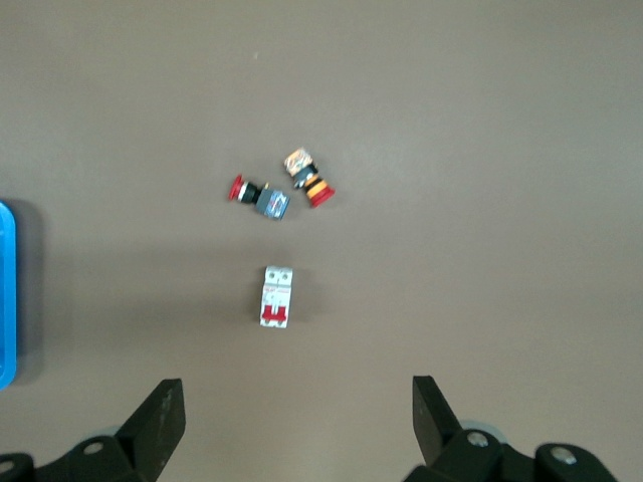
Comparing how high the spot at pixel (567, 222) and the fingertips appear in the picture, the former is higher.
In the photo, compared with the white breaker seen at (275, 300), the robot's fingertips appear lower.
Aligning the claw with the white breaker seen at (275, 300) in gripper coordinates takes 0.048 m to the left and 0.054 m down.
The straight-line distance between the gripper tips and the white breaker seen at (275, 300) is 0.341 m.
